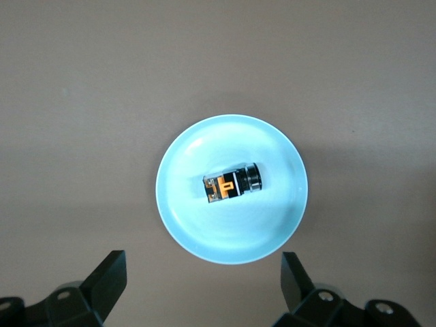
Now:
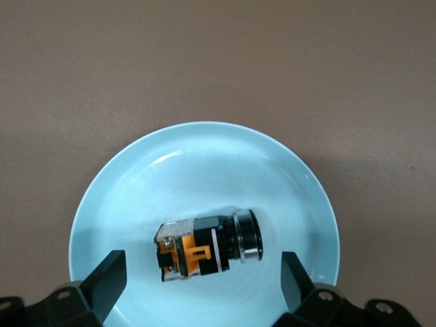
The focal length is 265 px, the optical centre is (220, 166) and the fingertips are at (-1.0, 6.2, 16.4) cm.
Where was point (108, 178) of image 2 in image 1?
[173, 151]
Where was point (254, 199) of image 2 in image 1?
[256, 158]
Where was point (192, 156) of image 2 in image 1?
[219, 135]
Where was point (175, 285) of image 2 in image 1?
[215, 204]
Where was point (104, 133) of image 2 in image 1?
[166, 126]
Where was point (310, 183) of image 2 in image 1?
[289, 147]
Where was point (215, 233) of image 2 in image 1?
[235, 174]
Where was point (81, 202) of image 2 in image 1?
[160, 164]
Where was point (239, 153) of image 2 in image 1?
[246, 132]
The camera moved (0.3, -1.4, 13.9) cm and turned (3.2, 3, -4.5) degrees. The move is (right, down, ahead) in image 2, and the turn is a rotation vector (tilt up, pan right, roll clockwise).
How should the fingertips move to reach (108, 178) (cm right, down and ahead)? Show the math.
Same point in image 1: (173, 151)
Lens distortion: small
Without the rotation = (173, 151) rotated by (-3.2, -3, 4.5) degrees = (159, 162)
Disparity in x = 159 - 108 = 51 px
Pixels from centre = 159 - 220 = -61 px
Depth = (focal length · move right - pixels from centre · move ahead) / disparity = (265 · 0.3 - (-61) · 13.9) / 51 = (79.5 - (-847.9)) / 51 = 927.4 / 51 = 18.2 cm
Right of the camera = (x - centre x) · depth / focal length = (108 - 220) · 18.2 / 265 = -7.7 cm
Down from the camera = (y - centre y) · depth / focal length = (178 - 166) · 18.2 / 265 = 0.8 cm
From the fingertips = (right, down, depth) - fingertips = (-7.7, 0.8, 18.2) - (-1.0, 6.2, 16.4) = (-6.7, -5.4, 1.8) cm
If I closed now, would that point be between the fingertips? no
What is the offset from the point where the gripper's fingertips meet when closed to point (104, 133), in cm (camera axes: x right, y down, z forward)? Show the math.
Same point in image 1: (166, 126)
Lens distortion: small
Without the rotation = (166, 126) rotated by (-3.2, -3, 4.5) degrees = (155, 136)
Disparity in x = 155 - 104 = 51 px
Pixels from centre = 155 - 220 = -65 px
Depth = (focal length · move right - pixels from centre · move ahead) / disparity = (265 · 0.3 - (-65) · 13.9) / 51 = (79.5 - (-903.5)) / 51 = 983 / 51 = 19.3 cm
Right of the camera = (x - centre x) · depth / focal length = (104 - 220) · 19.3 / 265 = -8.4 cm
Down from the camera = (y - centre y) · depth / focal length = (133 - 166) · 19.3 / 265 = -2.4 cm
From the fingertips = (right, down, depth) - fingertips = (-8.4, -2.4, 19.3) - (-1.0, 6.2, 16.4) = (-7.4, -8.6, 2.9) cm
If I closed now, would that point be between the fingertips? no
